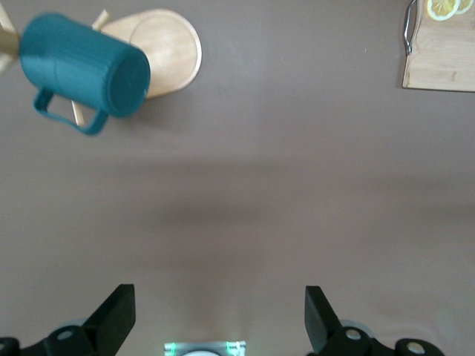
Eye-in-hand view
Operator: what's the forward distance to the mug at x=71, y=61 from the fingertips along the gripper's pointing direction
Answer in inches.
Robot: About 4.6 in
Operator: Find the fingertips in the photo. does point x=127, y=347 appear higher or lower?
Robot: Lower
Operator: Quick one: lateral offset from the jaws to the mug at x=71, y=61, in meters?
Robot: 0.147 m to the left
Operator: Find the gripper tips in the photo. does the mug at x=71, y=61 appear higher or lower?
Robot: Higher
